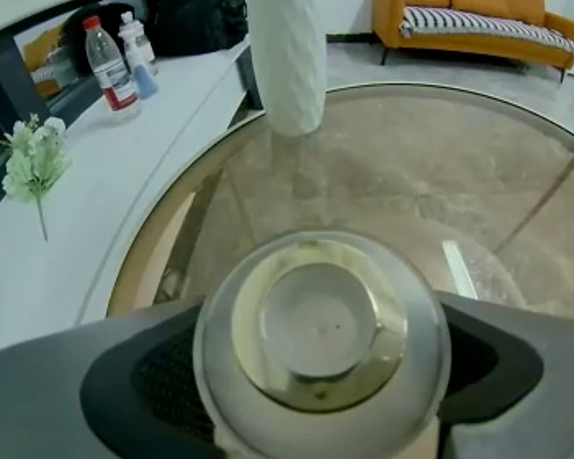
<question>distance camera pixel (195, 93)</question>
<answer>62.9 cm</answer>
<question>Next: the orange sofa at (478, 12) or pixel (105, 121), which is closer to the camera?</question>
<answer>Pixel (105, 121)</answer>
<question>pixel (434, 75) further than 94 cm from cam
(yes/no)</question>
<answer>Yes</answer>
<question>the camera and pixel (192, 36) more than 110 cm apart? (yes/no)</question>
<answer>No</answer>
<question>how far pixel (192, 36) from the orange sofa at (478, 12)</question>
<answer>203.2 cm</answer>
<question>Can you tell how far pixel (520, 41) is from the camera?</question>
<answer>92.5 cm</answer>
